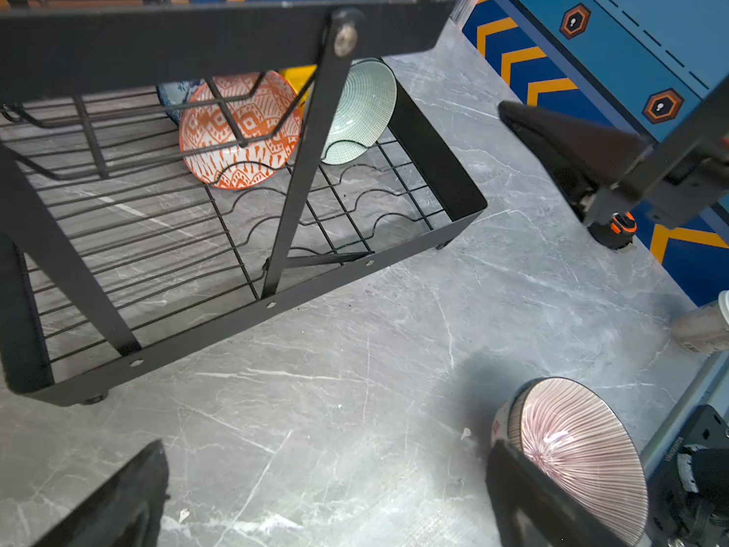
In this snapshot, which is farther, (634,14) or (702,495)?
(634,14)

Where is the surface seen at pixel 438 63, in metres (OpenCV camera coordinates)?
(0.128, -0.351, 0.606)

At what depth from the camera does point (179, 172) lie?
32.7 cm

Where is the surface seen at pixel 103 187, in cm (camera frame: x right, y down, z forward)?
(-25.2, -7.7, 29.1)

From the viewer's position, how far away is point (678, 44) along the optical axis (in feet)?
1.75

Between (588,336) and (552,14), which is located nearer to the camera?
(588,336)

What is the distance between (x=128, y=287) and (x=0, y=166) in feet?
0.76

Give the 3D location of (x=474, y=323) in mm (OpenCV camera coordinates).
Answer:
(122, 53, 391)

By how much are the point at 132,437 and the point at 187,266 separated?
13.6 centimetres

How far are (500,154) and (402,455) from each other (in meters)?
0.45

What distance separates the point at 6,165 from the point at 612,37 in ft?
2.56

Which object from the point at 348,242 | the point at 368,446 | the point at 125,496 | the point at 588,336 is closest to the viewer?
the point at 125,496

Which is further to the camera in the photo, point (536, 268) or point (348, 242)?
point (536, 268)

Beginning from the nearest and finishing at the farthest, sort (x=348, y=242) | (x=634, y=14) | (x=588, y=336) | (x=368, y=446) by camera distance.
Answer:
1. (x=368, y=446)
2. (x=348, y=242)
3. (x=588, y=336)
4. (x=634, y=14)

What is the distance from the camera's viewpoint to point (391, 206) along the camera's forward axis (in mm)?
417

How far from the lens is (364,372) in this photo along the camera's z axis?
317 millimetres

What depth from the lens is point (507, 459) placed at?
9.3cm

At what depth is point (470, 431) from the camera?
33.4 centimetres

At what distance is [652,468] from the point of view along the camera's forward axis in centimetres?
39.6

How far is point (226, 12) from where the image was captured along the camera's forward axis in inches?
3.02

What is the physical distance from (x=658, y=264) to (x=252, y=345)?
632 mm

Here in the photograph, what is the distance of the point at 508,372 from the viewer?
38.0 centimetres

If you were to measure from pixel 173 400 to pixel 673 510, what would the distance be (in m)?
0.50
